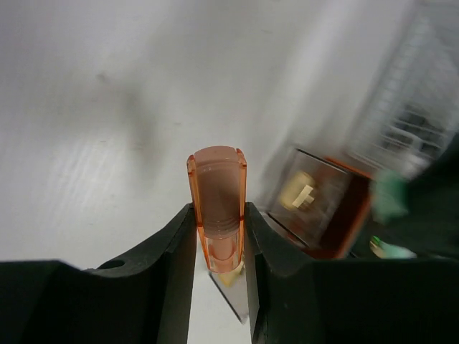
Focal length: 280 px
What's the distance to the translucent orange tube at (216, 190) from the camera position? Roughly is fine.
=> 13 cm
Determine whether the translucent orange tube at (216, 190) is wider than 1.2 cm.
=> yes
